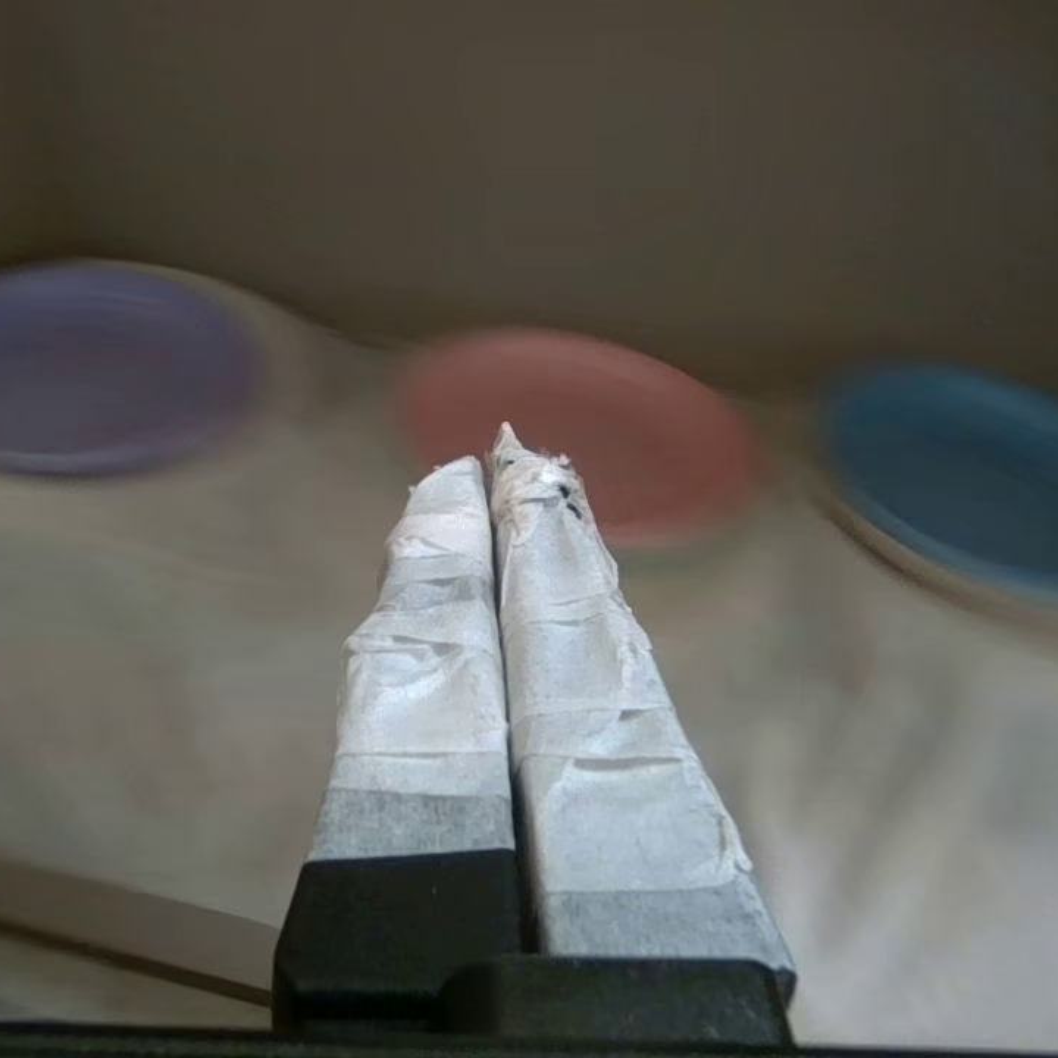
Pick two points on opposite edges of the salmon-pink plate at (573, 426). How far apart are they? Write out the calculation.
True size ≈ 19.7 cm
Endpoints: (412, 357), (745, 500)
Size in pixels = sqrt((745 - 412)^2 + (500 - 357)^2) = 362 px
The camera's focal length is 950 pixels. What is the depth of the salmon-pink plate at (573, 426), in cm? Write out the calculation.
Depth = focal length * true size / size in pixels = 950 * 19.7 / 362 = 51.7 cm
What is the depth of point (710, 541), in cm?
46.0
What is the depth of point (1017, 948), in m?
0.479
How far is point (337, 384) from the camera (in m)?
0.574
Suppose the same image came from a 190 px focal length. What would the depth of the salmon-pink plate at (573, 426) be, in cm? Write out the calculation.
Depth = focal length * true size / size in pixels = 190 * 19.7 / 362 = 10.3 cm
